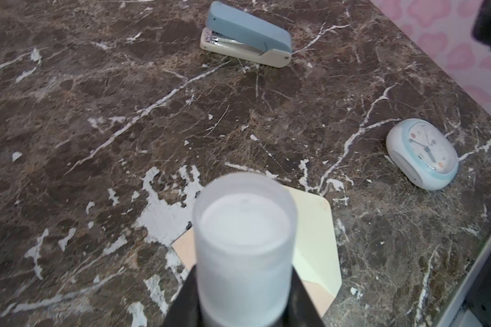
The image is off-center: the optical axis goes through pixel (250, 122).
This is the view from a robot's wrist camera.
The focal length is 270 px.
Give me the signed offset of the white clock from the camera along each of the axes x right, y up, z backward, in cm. (26.8, -4.0, -39.5)
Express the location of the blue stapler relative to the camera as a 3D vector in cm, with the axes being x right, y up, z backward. (1.0, 12.8, -42.0)
